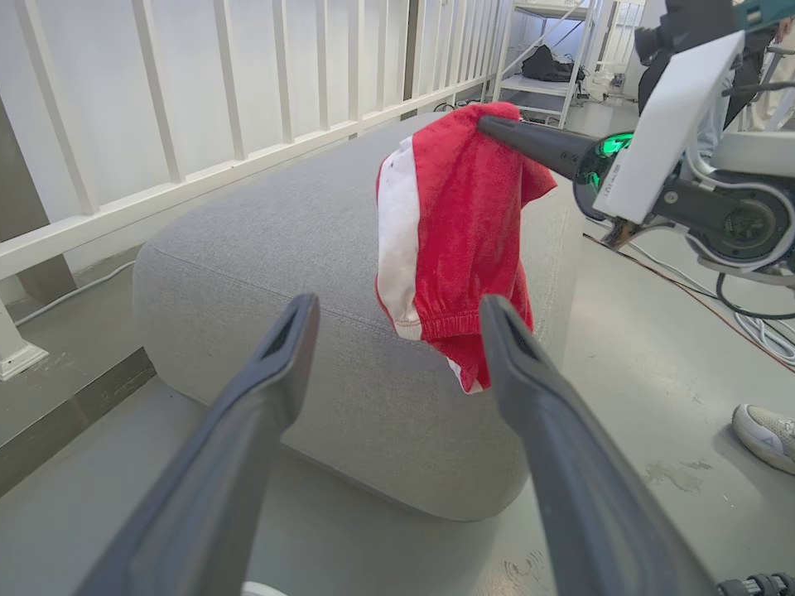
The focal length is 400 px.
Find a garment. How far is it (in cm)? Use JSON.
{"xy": [457, 183], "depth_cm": 25.5}
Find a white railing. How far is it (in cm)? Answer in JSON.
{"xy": [457, 63], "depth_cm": 250.6}
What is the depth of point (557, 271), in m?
0.500
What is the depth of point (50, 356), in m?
0.651
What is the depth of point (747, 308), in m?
1.064
